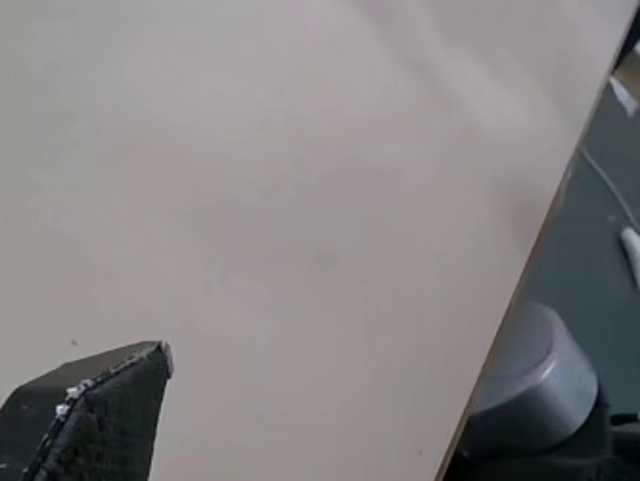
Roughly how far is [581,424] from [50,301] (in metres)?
0.315

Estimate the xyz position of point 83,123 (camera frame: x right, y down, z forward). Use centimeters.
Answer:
(-4.3, -2.1, 14.4)

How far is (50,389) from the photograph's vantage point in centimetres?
7.5

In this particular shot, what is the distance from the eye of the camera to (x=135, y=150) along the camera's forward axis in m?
0.148

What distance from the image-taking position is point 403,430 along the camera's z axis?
155mm

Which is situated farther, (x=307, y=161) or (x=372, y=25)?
(x=372, y=25)

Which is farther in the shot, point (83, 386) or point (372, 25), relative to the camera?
point (372, 25)

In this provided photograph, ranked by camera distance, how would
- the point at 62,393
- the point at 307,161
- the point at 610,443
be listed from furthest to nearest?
the point at 610,443
the point at 307,161
the point at 62,393

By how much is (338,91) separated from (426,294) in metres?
0.056

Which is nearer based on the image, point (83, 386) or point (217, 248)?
point (83, 386)

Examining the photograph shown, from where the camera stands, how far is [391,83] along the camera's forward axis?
209mm

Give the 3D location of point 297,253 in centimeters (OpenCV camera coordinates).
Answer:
(-0.4, 0.3, 16.0)

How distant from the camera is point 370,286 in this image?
0.169 metres

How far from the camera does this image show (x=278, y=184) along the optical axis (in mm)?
166

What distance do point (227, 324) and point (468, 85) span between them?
5.13 inches

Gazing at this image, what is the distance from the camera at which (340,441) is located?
0.470 feet

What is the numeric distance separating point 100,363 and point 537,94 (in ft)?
0.694

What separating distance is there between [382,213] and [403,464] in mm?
61

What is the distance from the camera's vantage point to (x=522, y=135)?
0.800 ft

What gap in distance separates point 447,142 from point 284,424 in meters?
0.108

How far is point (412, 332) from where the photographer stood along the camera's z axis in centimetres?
17.0

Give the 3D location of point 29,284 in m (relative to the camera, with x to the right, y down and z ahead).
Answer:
(-0.047, 0.007, 0.124)

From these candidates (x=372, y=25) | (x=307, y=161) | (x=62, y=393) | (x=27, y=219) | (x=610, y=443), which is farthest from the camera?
(x=610, y=443)
